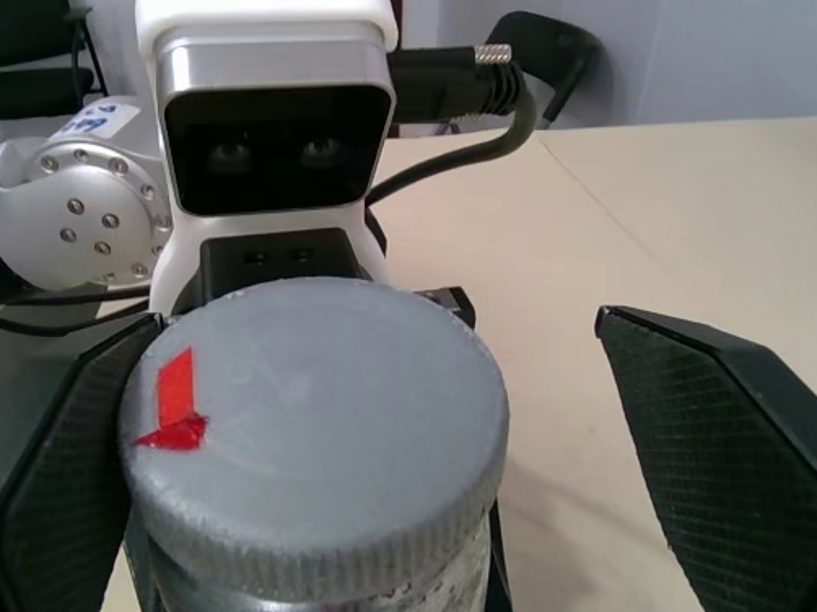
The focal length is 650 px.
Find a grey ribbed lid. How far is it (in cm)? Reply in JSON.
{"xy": [342, 472], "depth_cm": 6.6}
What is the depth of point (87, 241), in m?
0.228
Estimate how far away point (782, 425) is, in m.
0.063
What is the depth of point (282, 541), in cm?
6.1
